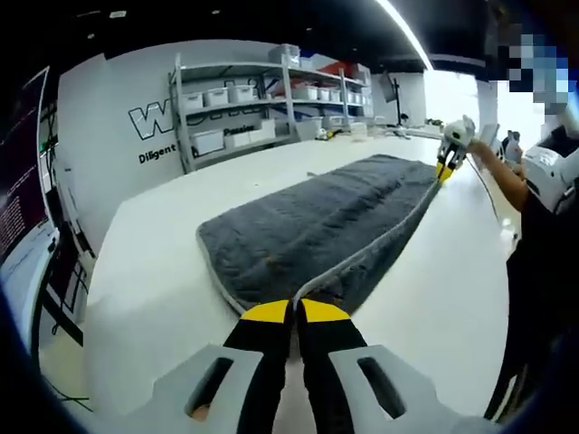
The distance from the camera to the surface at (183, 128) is 63 in.
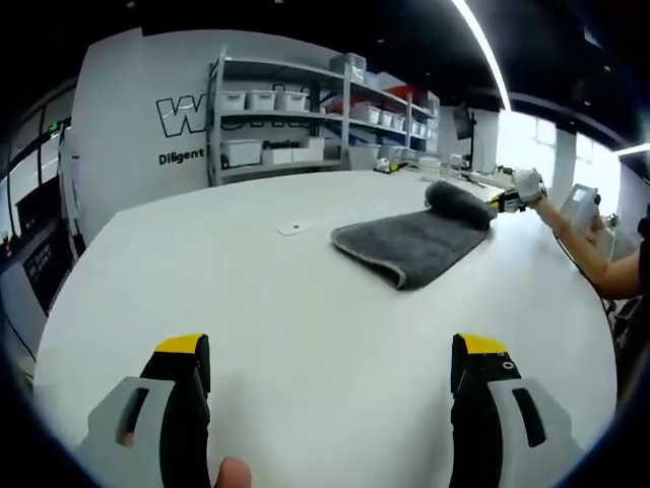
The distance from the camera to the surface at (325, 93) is 105 in.
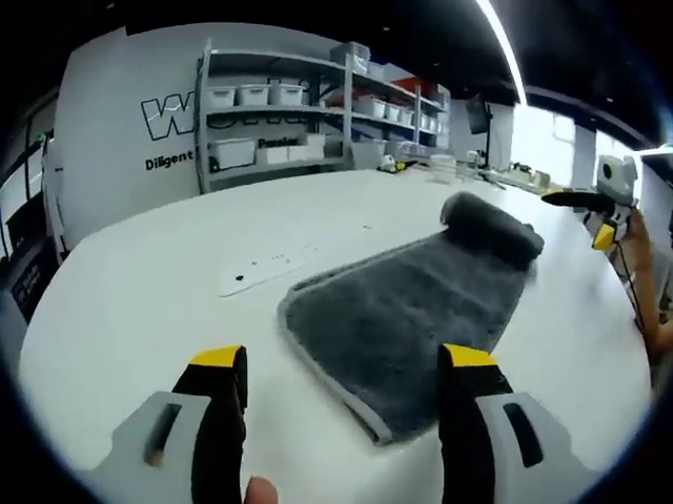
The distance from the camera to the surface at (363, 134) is 128 in.
